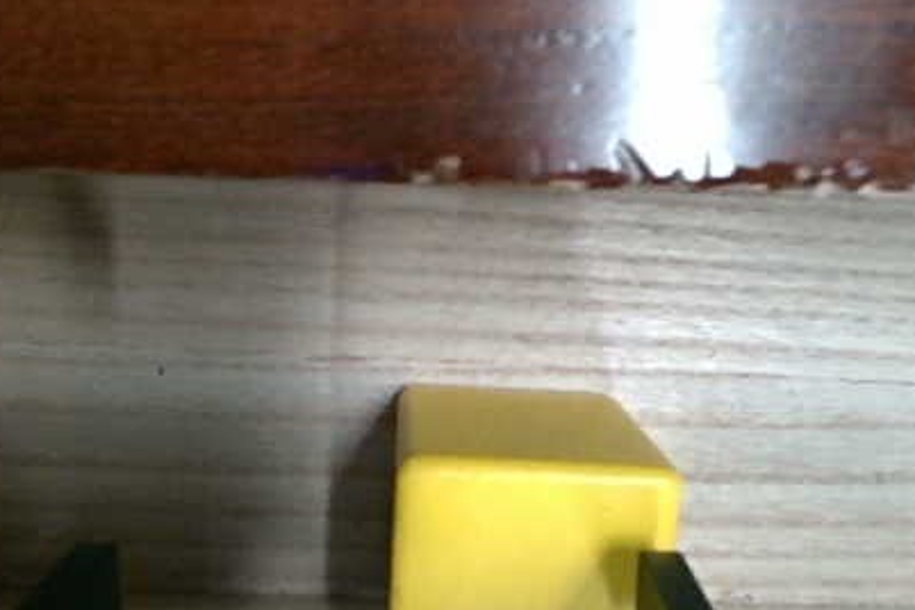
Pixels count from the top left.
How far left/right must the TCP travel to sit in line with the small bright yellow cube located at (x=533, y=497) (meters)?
Right by 0.026m.
